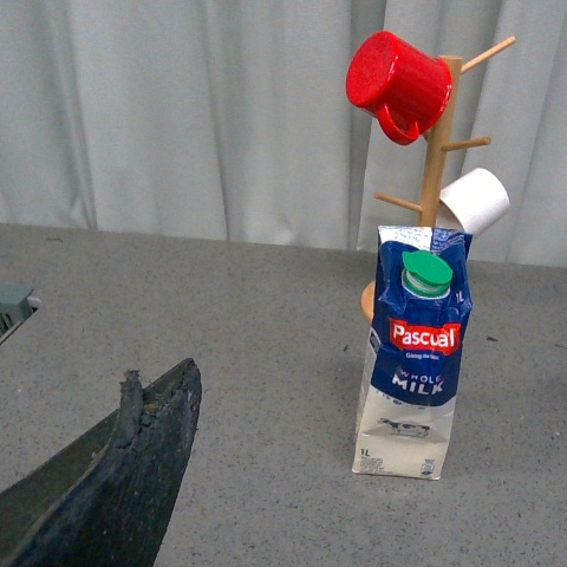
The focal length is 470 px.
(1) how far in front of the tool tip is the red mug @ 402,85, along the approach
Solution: Around 354 mm
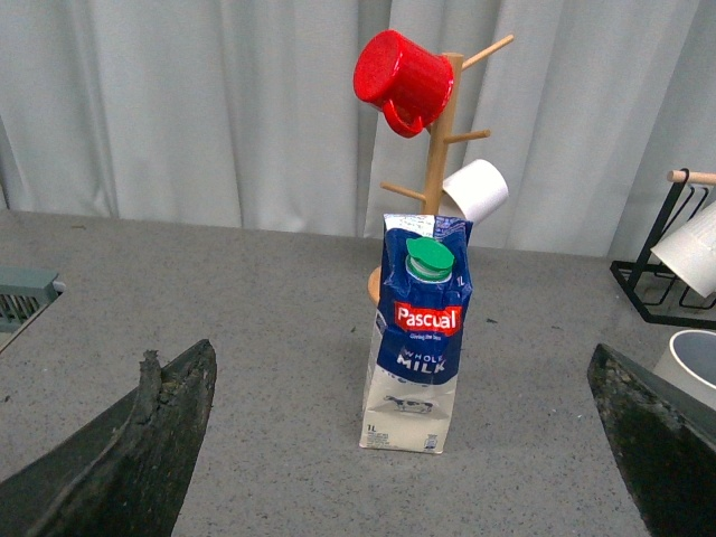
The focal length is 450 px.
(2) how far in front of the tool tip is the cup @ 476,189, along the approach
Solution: Around 411 mm
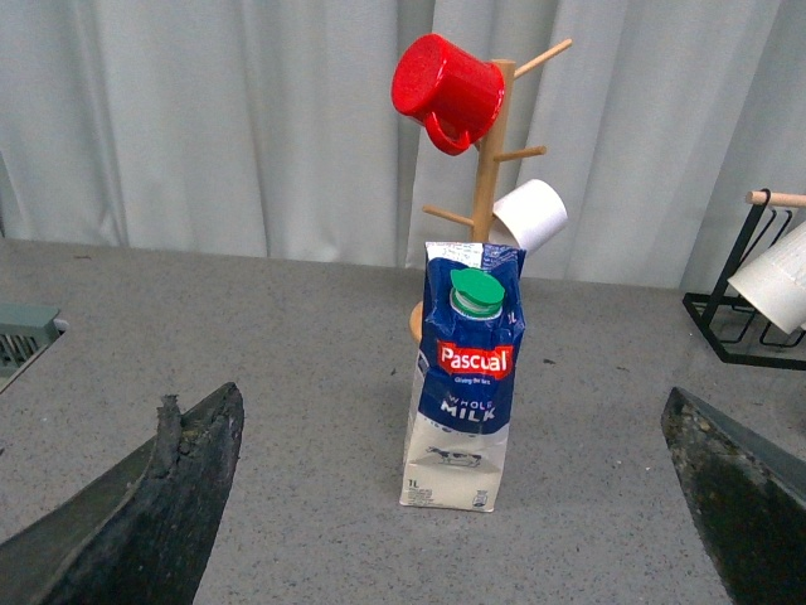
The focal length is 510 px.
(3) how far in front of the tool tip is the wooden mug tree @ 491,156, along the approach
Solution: Around 402 mm
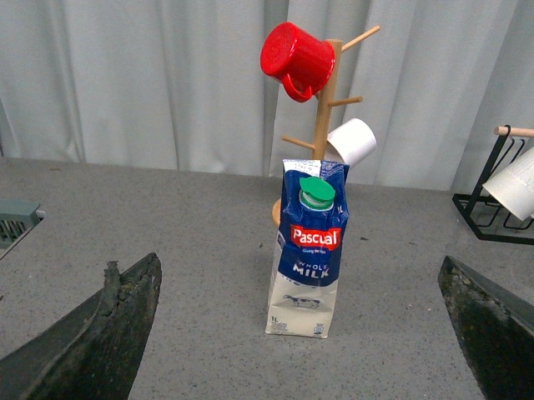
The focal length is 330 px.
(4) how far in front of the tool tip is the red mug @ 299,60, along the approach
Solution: Around 353 mm
